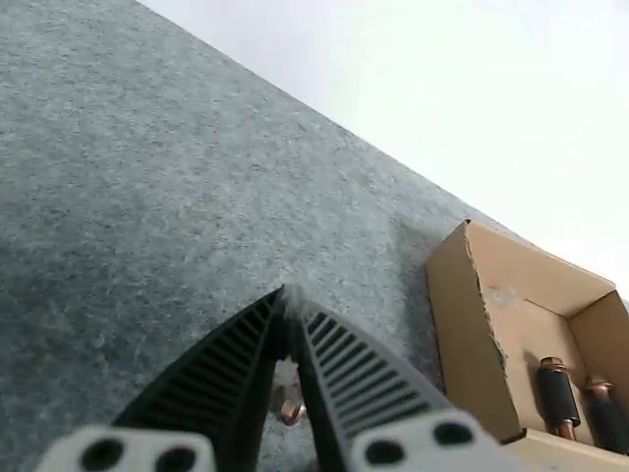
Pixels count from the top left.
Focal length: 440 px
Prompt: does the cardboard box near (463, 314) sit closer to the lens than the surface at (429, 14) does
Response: yes

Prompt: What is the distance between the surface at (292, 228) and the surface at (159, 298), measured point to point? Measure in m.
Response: 0.109 m

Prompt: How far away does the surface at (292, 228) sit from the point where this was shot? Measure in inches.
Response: 12.1 in

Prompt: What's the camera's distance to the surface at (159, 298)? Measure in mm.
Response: 228 mm

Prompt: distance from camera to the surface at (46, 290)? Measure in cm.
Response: 20.4 cm

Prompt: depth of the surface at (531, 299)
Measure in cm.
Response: 37.6 cm

